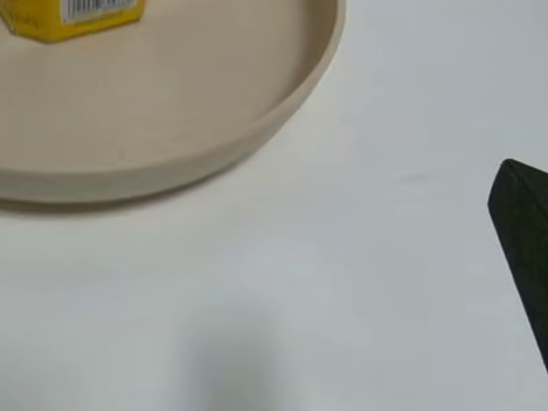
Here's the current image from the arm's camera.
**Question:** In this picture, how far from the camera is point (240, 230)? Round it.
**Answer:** ~27 cm.

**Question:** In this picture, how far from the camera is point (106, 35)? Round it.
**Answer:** ~30 cm.

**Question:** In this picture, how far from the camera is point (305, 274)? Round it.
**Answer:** ~26 cm.

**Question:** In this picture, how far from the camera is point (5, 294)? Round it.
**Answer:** ~23 cm.

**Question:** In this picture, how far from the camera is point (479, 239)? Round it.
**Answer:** ~29 cm.

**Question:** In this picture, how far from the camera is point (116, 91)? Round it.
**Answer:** ~29 cm.

